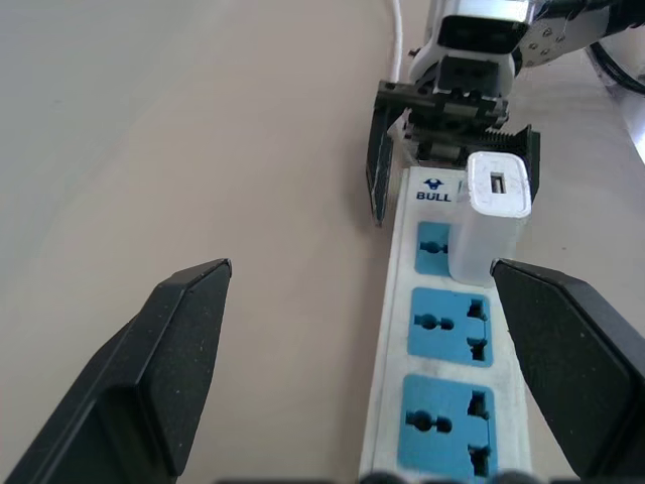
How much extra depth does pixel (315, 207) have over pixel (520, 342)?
0.173 metres
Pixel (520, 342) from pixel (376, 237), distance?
0.157 metres
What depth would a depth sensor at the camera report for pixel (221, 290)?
0.096 metres
